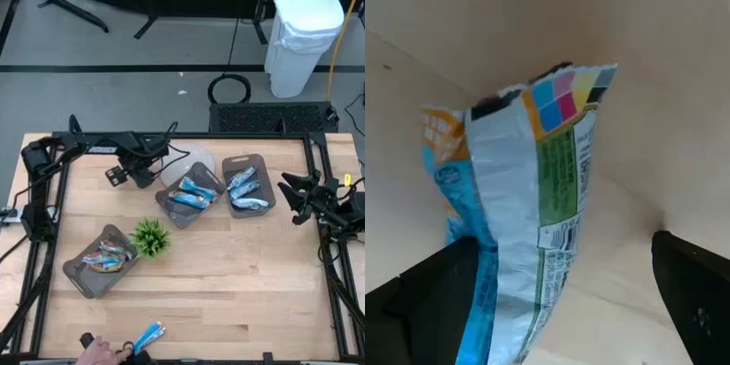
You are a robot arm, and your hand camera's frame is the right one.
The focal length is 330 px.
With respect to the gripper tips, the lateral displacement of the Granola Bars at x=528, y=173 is 10 mm to the left.
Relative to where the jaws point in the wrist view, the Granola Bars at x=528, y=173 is 32 mm up.
